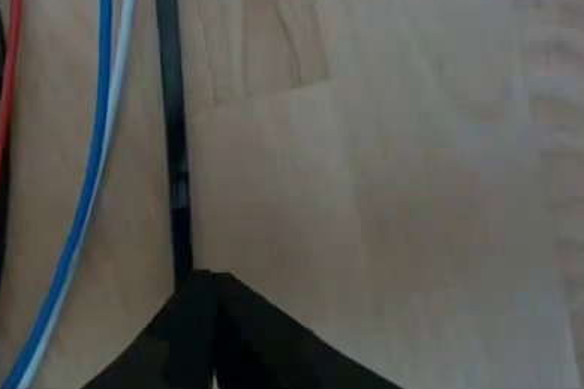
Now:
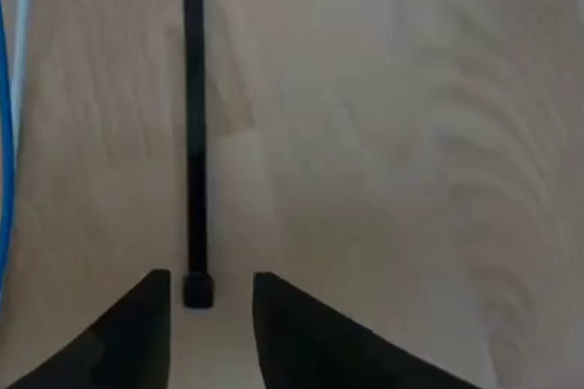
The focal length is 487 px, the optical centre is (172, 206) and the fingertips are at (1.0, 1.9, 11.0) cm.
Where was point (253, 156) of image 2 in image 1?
[326, 113]
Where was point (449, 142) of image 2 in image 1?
[547, 104]
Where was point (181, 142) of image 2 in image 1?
[252, 92]
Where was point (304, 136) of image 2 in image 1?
[383, 95]
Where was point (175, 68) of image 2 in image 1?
[247, 9]
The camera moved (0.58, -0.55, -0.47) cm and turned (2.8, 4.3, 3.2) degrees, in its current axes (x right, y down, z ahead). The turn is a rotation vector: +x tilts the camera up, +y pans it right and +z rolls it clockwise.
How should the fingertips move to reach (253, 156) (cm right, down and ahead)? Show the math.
Match in image 1: (326, 113)
Lens distortion: small
Without the rotation = (326, 113) rotated by (-2.8, -4.3, -3.2) degrees = (281, 132)
Shift in x = 281 - 253 = 28 px
Pixels from centre = 281 - 172 = 109 px
Depth = (focal length * move right - pixels from centre * move ahead) / shift = (487 * 0.58 - 109 * (-0.47)) / 28 = (282.46 - (-51.23)) / 28 = 333.69 / 28 = 11.9 cm
Right of the camera = (x - centre x) * depth / focal length = (253 - 172) * 11.9 / 487 = 2.0 cm
Down from the camera = (y - centre y) * depth / focal length = (156 - 206) * 11.9 / 487 = -1.2 cm
From the fingertips = (right, down, depth) - fingertips = (2.0, -1.2, 11.9) - (1.0, 1.9, 11.0) = (1.0, -3.1, 0.9) cm
If I closed now, would that point be between the fingertips? no
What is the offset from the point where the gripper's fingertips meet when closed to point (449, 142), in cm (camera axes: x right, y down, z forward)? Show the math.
Match in image 1: (547, 104)
Lens distortion: small
Without the rotation = (547, 104) rotated by (-2.8, -4.3, -3.2) degrees = (484, 115)
Shift in x = 484 - 449 = 35 px
Pixels from centre = 484 - 172 = 312 px
Depth = (focal length * move right - pixels from centre * move ahead) / shift = (487 * 0.58 - 312 * (-0.47)) / 35 = (282.46 - (-146.64)) / 35 = 429.1 / 35 = 12.3 cm
Right of the camera = (x - centre x) * depth / focal length = (449 - 172) * 12.3 / 487 = 7.0 cm
Down from the camera = (y - centre y) * depth / focal length = (142 - 206) * 12.3 / 487 = -1.6 cm
From the fingertips = (right, down, depth) - fingertips = (7.0, -1.6, 12.3) - (1.0, 1.9, 11.0) = (6.0, -3.5, 1.3) cm
If I closed now, would that point be between the fingertips? no
